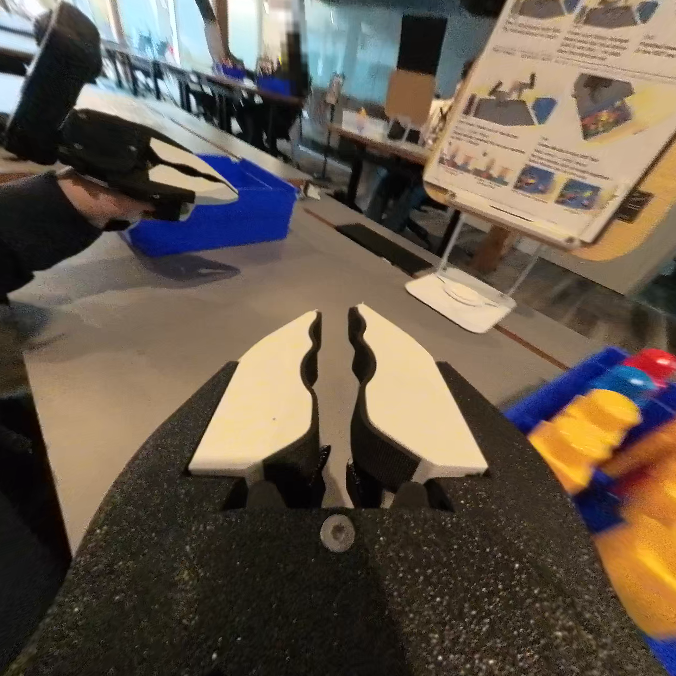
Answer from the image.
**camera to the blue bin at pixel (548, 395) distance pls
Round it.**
It's about 25 centimetres away.

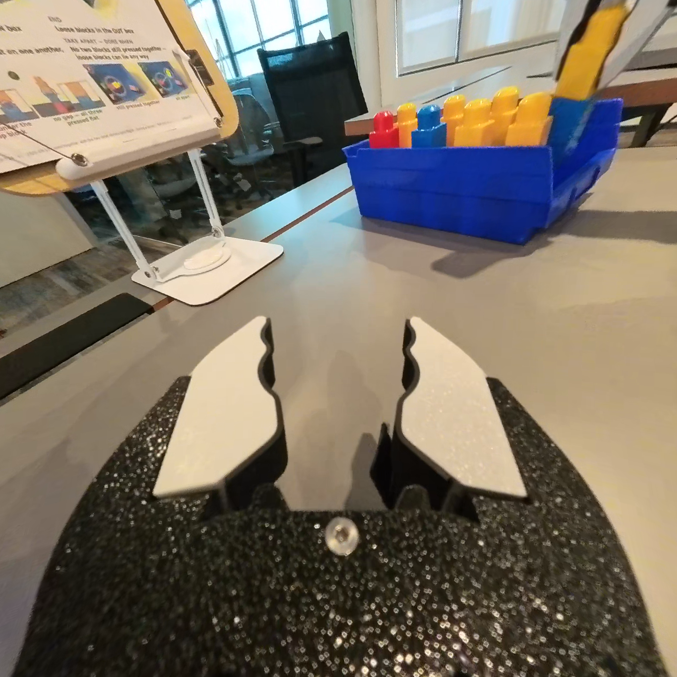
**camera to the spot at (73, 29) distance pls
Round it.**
It's about 29 centimetres away.

